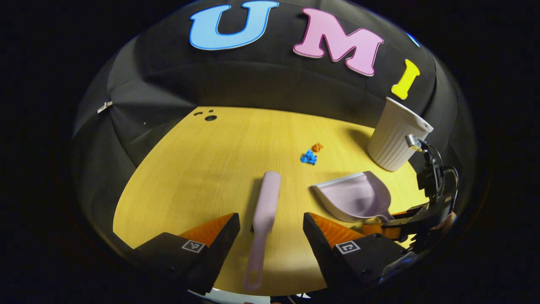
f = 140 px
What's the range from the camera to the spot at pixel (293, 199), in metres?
Roughly 0.267 m.
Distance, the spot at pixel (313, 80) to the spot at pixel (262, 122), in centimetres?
Roughly 30.7 cm.
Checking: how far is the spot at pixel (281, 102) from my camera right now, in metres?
Roughly 0.565 m.
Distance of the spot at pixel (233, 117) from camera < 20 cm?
No.
